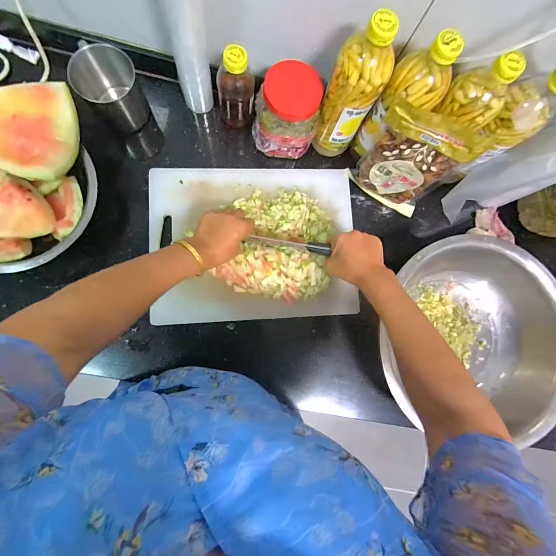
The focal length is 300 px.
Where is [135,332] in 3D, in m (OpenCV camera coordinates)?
(-0.260, 0.099, 0.553)

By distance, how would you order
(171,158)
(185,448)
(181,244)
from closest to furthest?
(185,448), (181,244), (171,158)

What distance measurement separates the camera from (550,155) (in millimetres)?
495

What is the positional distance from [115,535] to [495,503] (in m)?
0.242

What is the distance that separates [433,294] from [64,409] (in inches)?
24.92

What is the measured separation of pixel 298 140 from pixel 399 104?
177mm

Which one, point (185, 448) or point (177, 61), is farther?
point (177, 61)

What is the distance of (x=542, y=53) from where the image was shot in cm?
45.4

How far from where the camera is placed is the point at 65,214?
510 mm

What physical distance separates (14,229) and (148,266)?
0.314m

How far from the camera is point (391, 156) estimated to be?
529mm

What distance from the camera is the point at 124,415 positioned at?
0.181 m

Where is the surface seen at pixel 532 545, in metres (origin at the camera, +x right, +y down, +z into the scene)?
(0.156, 0.164, 0.187)

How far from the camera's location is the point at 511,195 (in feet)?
2.081

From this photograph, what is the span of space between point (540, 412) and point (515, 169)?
0.440 metres

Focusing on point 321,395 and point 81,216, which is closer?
point 81,216

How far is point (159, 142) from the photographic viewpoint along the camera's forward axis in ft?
2.256

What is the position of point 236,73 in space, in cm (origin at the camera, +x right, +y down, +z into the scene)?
(-6.8, -33.2, 49.4)

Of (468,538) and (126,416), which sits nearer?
(126,416)

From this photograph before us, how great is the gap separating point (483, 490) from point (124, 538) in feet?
0.791

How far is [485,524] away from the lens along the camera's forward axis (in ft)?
0.671

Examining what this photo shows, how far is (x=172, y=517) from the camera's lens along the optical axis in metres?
0.148

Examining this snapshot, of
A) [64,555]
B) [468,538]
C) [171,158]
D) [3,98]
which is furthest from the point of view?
[171,158]
